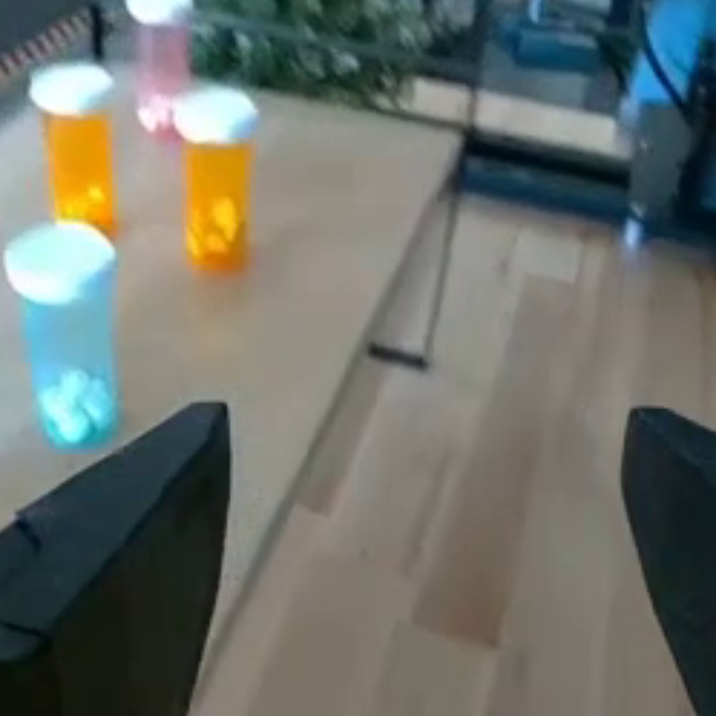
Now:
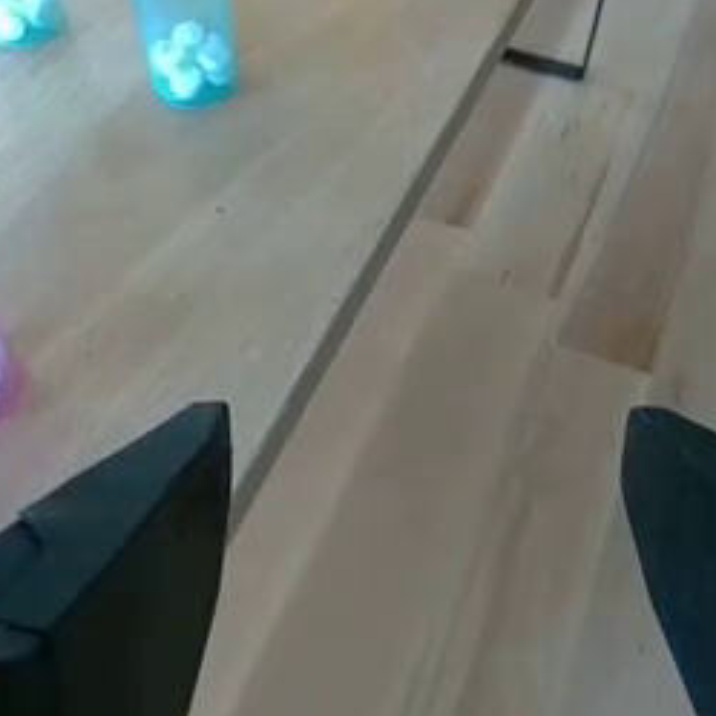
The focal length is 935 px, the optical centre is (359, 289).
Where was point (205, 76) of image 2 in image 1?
[91, 421]
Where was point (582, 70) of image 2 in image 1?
[424, 358]
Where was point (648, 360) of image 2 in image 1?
[494, 636]
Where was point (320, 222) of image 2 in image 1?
hidden
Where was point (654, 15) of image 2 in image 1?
[486, 305]
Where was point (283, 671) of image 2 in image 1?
out of view
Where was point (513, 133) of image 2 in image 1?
[366, 417]
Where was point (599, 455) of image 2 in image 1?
out of view
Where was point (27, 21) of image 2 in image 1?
out of view
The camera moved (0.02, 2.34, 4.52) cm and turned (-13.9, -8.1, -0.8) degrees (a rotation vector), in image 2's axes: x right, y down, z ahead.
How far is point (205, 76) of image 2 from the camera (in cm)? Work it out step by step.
Same point in image 1: (91, 421)
Lens distortion: small
Without the rotation = (91, 421) rotated by (13.9, 8.1, 0.8) degrees = (231, 189)
Shift in y = 189 − 76 = 113 px
Pixels from centre = 189 − 289 = -100 px
Depth = (focal length × move down − pixels from centre × move ahead) ÷ shift = (935 × 2.34 − (-100) × 4.52) ÷ 113 = (2187.9 − (-452)) ÷ 113 = 2639.9 ÷ 113 = 23.4 cm
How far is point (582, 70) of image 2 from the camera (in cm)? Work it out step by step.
Same point in image 1: (424, 358)
Lens distortion: small
Without the rotation = (424, 358) rotated by (13.9, 8.1, 0.8) degrees = (562, 130)
Shift in y = 130 − 70 = 60 px
Pixels from centre = 130 − 289 = -159 px
Depth = (focal length × move down − pixels from centre × move ahead) ÷ shift = (935 × 2.34 − (-159) × 4.52) ÷ 60 = (2187.9 − (-718.68)) ÷ 60 = 2906.58 ÷ 60 = 48.4 cm
